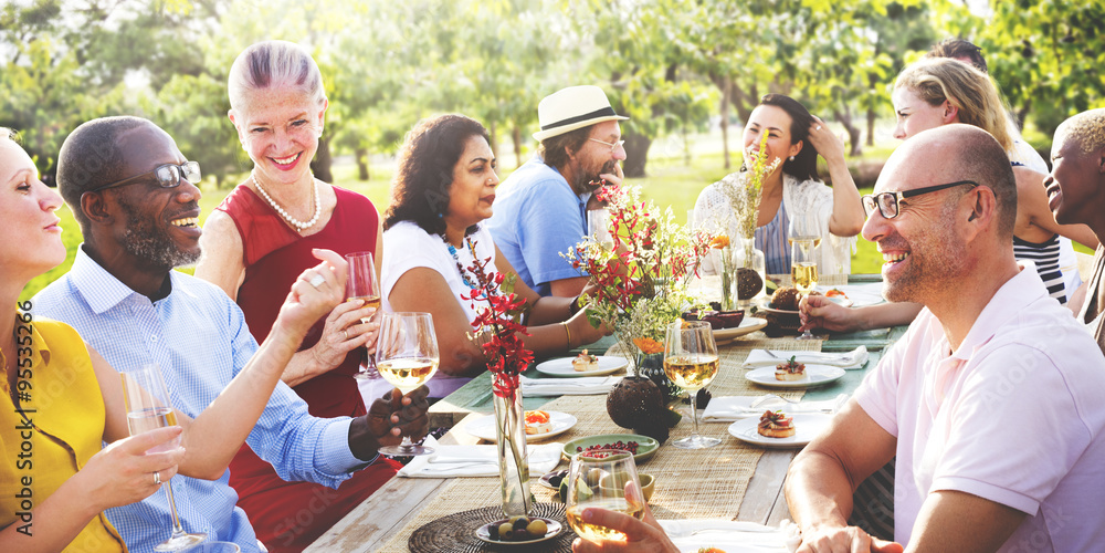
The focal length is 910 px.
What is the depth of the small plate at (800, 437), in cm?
230.5
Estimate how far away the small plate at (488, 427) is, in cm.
246.7
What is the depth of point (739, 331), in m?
3.512
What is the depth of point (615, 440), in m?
2.225
